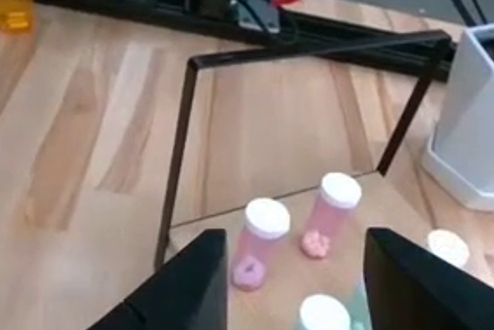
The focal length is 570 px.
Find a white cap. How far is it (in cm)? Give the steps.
Location: (267, 215)
Endpoints: (245, 218), (288, 218)
Apparent span = 288 - 245 = 43 px
Actual span ≈ 2.6 cm
Distance from the camera = focal length × actual span / apparent span = 570 × 2.6 / 43 = 34.5 cm
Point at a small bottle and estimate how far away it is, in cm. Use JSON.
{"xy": [341, 192], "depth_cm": 35.5}
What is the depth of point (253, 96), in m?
0.605
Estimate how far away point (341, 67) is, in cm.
69.2
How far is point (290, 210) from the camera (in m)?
0.423
